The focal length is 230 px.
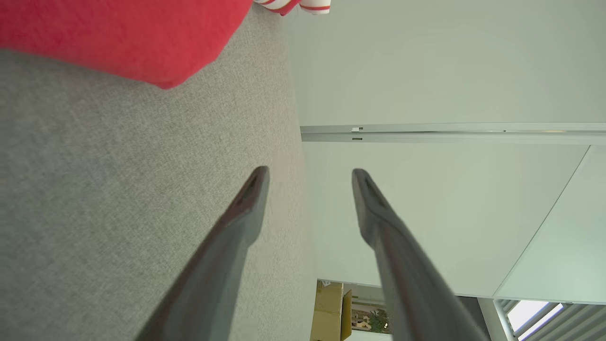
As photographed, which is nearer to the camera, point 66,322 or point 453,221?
point 66,322

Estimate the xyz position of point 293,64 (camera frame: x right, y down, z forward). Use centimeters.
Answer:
(-2.6, -27.6, 63.2)

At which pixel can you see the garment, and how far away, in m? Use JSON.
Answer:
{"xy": [118, 38], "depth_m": 0.071}

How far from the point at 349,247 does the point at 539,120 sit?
2.646 feet

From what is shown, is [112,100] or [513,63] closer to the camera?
[112,100]

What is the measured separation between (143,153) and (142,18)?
0.06 meters

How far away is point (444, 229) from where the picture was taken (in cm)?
85.9

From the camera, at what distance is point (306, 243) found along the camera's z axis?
470 mm

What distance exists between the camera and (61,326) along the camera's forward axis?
84 mm

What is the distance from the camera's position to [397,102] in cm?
64.8

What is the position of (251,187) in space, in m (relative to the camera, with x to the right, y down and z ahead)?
(-0.021, 0.010, 0.096)

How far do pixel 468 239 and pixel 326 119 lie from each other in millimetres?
708

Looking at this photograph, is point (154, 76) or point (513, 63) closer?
point (154, 76)

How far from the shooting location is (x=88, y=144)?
3.53 inches

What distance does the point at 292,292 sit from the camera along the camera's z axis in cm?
36.5

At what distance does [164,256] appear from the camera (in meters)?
0.13

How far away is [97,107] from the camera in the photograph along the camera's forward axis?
92mm

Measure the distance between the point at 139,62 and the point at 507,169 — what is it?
0.89 m
